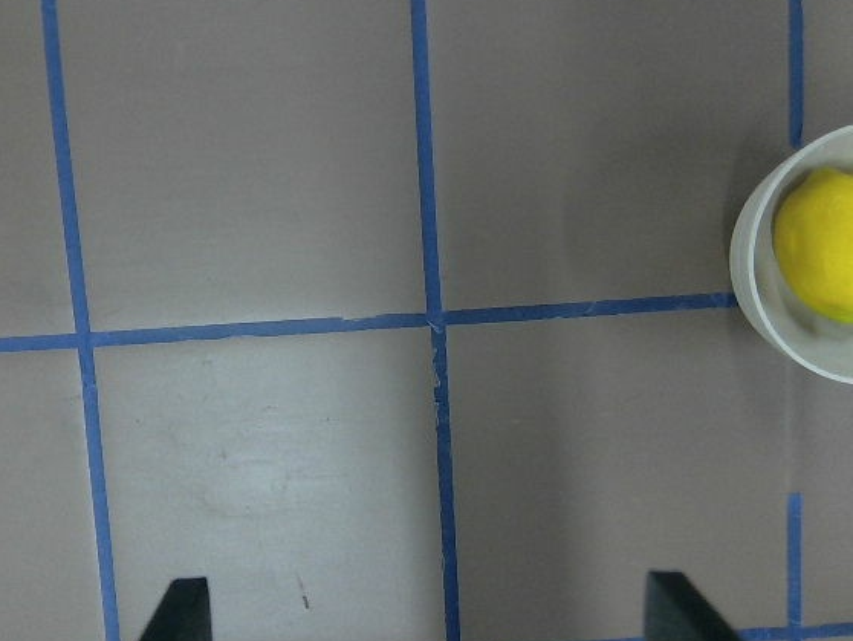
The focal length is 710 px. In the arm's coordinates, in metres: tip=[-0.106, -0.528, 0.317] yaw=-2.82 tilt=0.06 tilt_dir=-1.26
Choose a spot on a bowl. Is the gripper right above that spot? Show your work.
Bowl: pixel (817, 340)
Spot straight below the gripper: (390, 391)
Error right in the picture: about 0.287 m
Error up in the picture: about 0.029 m
Picture right, in the arm's axes = (cos(yaw), sin(yaw)) = (cos(-2.82), sin(-2.82)) = (-0.949, -0.316)
Picture up, in the arm's axes = (-sin(yaw), cos(yaw)) = (0.316, -0.949)
Move = error right * picture right + error up * picture up = 0.287 * (-0.949, -0.316) + 0.029 * (0.316, -0.949) = (-0.263, -0.118) m
Goal = tip + move = (-0.106, -0.528) + (-0.263, -0.118) = (-0.369, -0.646) m
Length of the move = sqrt((-0.263)^2 + (-0.118)^2) = 0.288 m
Lined up (within 0.02 m)? 0.288 >= 0.02, so no
